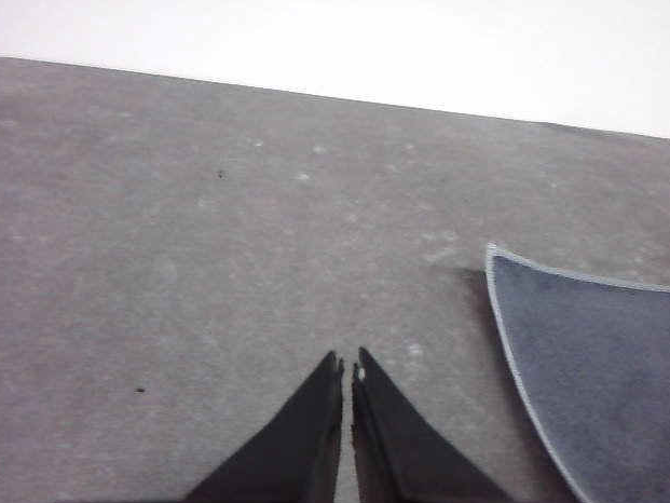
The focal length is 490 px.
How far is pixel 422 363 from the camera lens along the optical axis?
29.0 centimetres

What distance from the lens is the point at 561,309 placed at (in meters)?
0.353

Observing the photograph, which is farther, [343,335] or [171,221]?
[171,221]

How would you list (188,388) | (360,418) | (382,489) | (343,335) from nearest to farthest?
(382,489)
(360,418)
(188,388)
(343,335)

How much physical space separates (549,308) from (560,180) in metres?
0.270

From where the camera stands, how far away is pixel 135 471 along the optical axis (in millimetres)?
214

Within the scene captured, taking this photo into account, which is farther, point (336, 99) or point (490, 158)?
point (336, 99)

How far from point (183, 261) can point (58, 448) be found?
5.78 inches

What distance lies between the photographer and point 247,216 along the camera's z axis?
1.324 feet

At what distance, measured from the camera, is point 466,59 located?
27.33 inches

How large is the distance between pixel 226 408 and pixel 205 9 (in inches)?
22.34

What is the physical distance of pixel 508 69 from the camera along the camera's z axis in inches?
27.75

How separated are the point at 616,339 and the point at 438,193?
216 millimetres

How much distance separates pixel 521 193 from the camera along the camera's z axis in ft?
1.706

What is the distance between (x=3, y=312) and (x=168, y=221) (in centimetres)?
12.8

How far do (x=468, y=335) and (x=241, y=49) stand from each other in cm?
52.9

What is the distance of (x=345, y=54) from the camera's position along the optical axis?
682 mm

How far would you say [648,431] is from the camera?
0.863 ft

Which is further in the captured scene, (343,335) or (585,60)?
(585,60)

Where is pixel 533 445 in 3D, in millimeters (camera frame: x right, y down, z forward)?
(101, 98, 248)

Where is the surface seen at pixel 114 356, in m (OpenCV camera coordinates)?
(-0.117, 0.056, 0.265)

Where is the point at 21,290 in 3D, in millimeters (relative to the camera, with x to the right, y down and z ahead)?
(-186, 23, 297)

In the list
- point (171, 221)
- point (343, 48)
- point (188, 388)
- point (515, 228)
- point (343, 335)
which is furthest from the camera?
point (343, 48)
